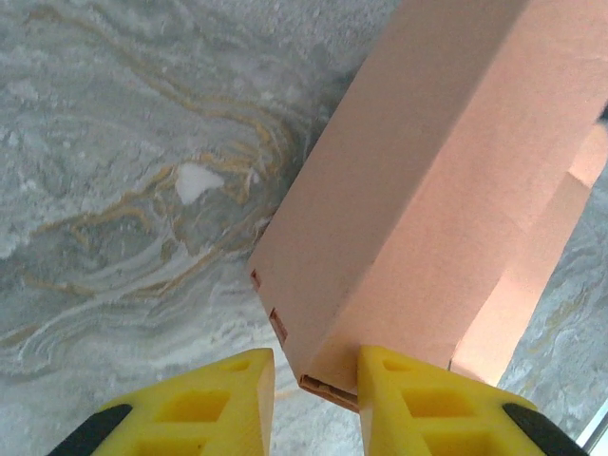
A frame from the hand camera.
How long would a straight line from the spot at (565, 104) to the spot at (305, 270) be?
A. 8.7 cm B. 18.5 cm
A.
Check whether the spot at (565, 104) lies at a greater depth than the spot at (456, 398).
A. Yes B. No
A.
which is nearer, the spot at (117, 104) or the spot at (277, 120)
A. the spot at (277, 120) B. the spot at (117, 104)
B.
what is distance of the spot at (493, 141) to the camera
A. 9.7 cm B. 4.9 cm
A.
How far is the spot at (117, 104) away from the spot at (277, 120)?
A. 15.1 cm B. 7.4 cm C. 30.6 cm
B.
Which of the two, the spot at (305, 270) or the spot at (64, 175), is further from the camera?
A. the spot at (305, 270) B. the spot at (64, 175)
B.
